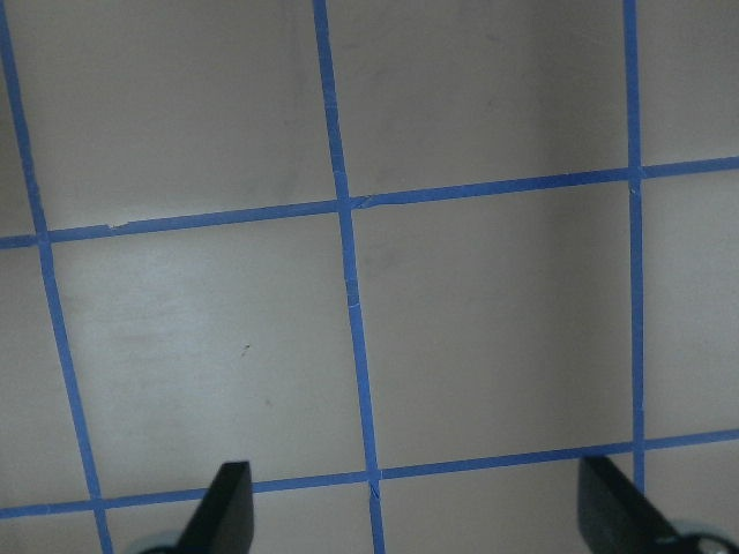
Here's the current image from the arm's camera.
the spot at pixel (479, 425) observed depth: 19 in
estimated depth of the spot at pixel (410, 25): 16 in
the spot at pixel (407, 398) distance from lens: 18 in
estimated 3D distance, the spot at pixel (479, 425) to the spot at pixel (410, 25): 13 in
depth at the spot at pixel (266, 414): 18 in
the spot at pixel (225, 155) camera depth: 17 in
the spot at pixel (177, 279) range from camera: 17 in
